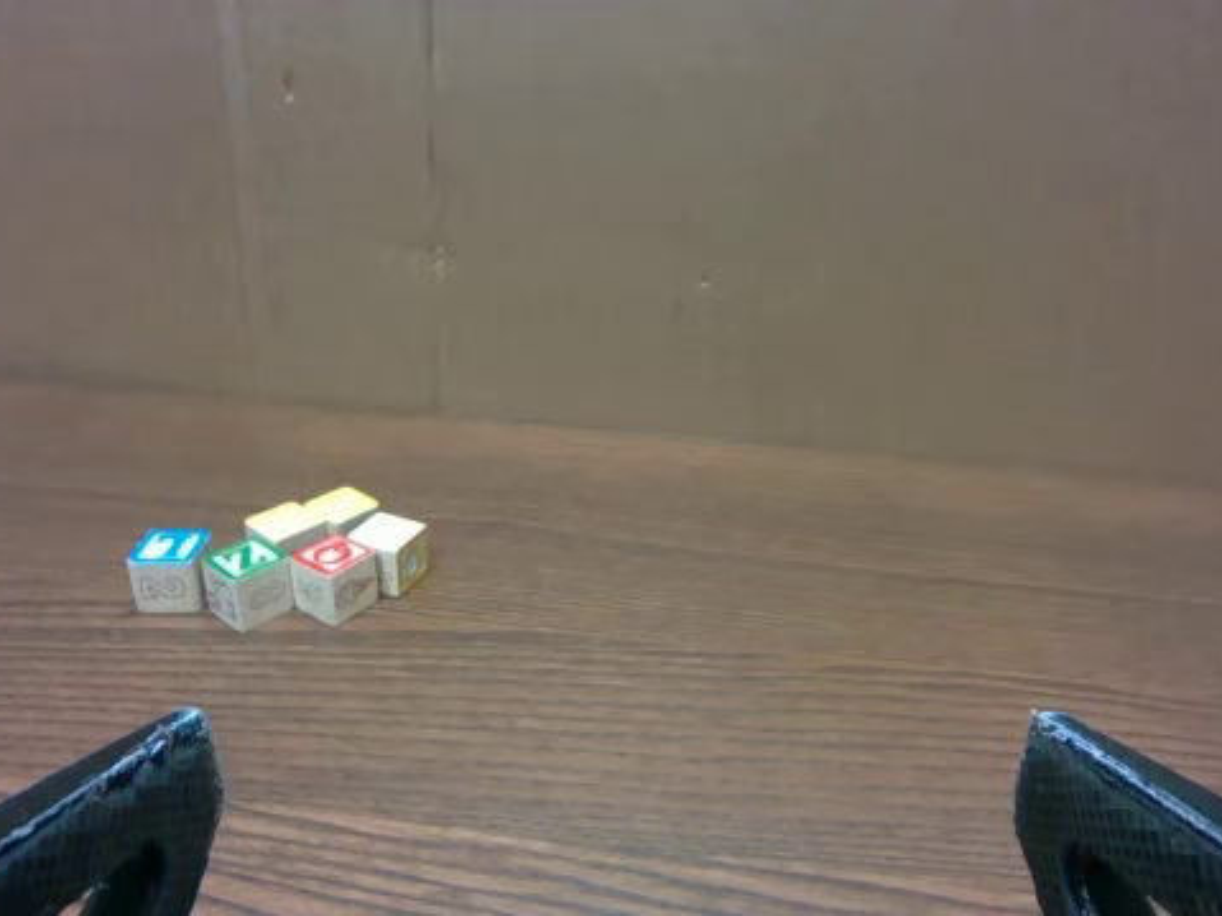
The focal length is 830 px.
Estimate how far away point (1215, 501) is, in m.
0.580
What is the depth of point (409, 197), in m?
0.578
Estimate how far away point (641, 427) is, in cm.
63.3
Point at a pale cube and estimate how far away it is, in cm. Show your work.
Position in the image: (164, 560)
Endpoints: (168, 529), (168, 611)
Size in the image = 611 - 529 = 82 px
Real size ≈ 4.0 cm
Depth = focal length · real size / size in the image = 830 · 4.0 / 82 = 40.5 cm
